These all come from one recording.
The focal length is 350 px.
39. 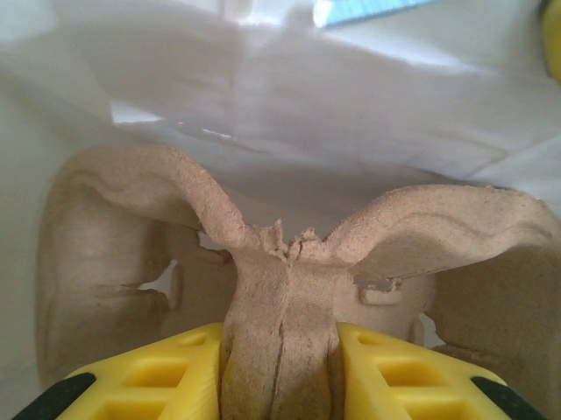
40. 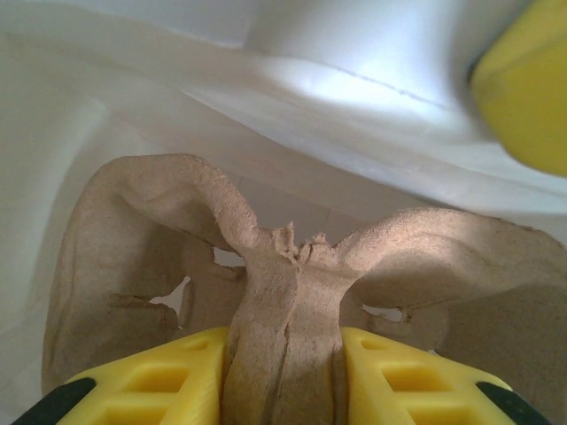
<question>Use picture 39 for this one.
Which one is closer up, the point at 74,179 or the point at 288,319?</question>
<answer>point at 288,319</answer>
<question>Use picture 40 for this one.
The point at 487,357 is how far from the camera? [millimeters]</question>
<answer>117</answer>
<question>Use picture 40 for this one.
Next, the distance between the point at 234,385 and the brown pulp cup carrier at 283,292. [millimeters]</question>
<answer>21</answer>
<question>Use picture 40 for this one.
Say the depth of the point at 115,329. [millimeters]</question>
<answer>118</answer>
